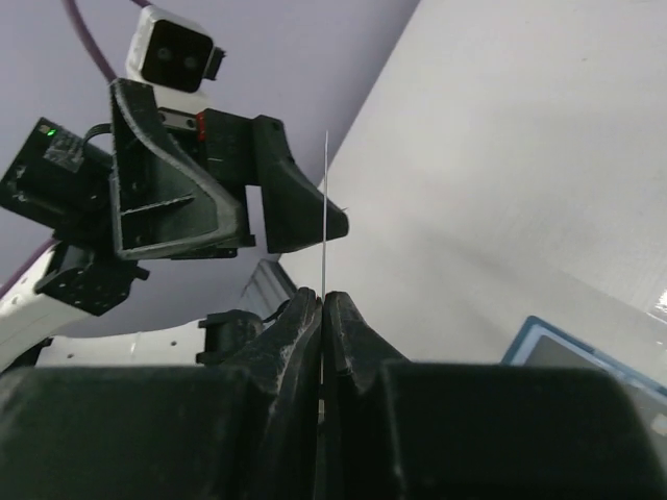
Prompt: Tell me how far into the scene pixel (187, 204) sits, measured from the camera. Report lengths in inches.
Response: 8.0 inches.

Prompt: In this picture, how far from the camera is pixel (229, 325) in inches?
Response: 19.6 inches.

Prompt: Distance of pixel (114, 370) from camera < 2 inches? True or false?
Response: True.

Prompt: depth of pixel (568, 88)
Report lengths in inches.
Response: 15.4 inches.

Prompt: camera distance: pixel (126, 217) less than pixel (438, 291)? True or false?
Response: True.

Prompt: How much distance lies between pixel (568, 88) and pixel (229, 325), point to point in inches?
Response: 17.5 inches.

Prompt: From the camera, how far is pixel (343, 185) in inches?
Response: 26.3 inches.

